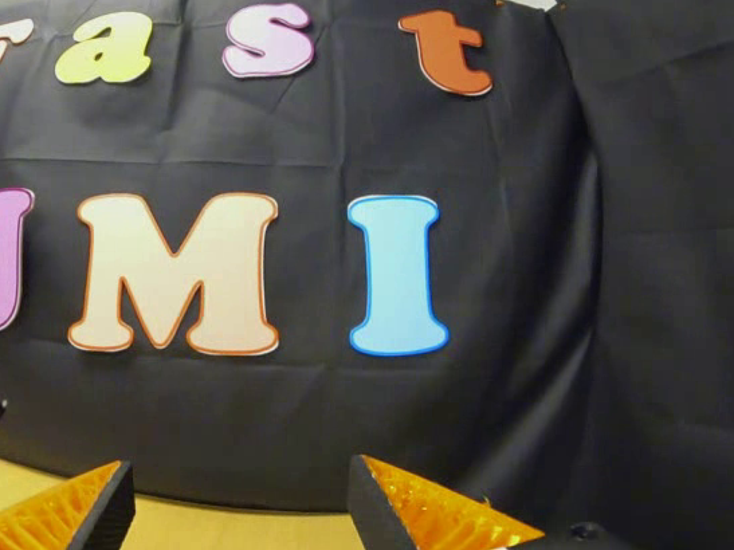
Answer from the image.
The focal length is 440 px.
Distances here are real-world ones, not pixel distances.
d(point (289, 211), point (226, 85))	33.1 centimeters
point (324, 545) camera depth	56.2 centimeters
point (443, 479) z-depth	73.2 centimeters
